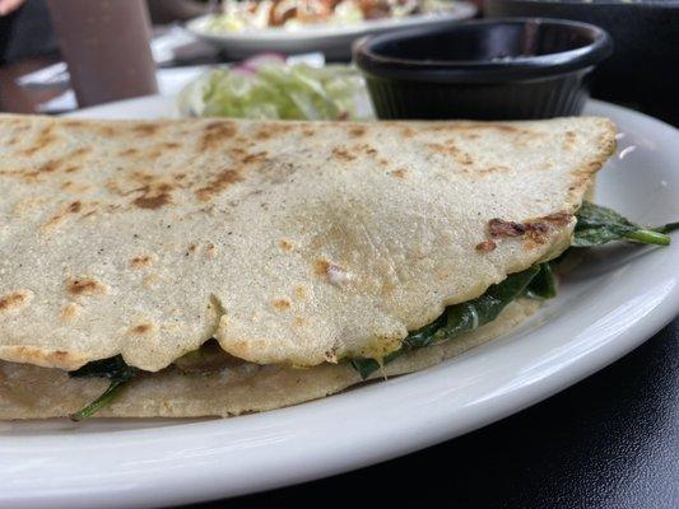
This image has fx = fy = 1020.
the black ramekin z-depth: 27.4 cm.
Euclidean the spot at pixel (x=106, y=302)–the spinach leaf seen at (x=457, y=320): 6.8 cm.
the spinach leaf seen at (x=457, y=320) depth (from camera): 20.1 cm.
deeper object, the spot at pixel (x=349, y=320) vs the shredded lettuce seen at (x=275, y=92): The shredded lettuce seen at (x=275, y=92).
depth reading for the spot at pixel (x=106, y=302): 19.7 cm.
estimated depth of the spot at pixel (x=59, y=241): 21.3 cm.
the spot at pixel (x=221, y=395) z-depth: 19.4 cm.
distance between the shredded lettuce seen at (x=275, y=92) and the black ramekin seen at (x=482, y=69): 12.0 cm.
